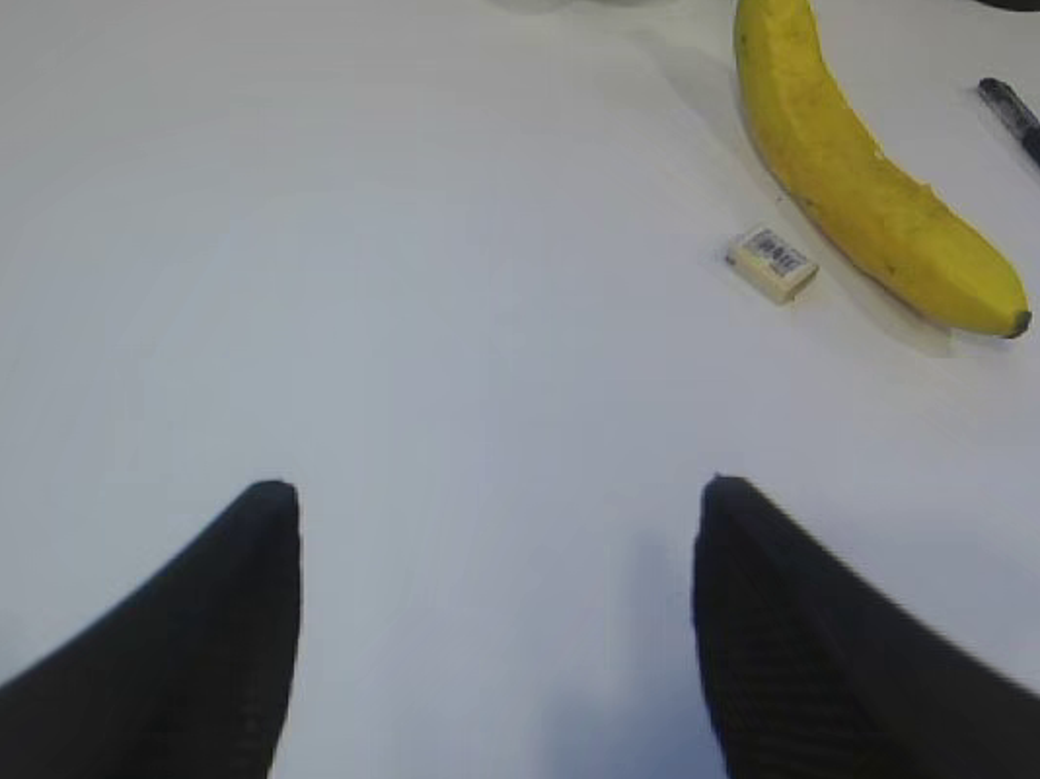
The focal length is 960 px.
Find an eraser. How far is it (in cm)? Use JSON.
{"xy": [762, 258], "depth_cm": 40.6}
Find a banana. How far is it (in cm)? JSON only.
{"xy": [879, 215], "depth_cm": 39.3}
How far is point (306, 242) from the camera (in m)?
0.434
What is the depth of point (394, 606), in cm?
33.7
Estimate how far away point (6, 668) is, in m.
0.325
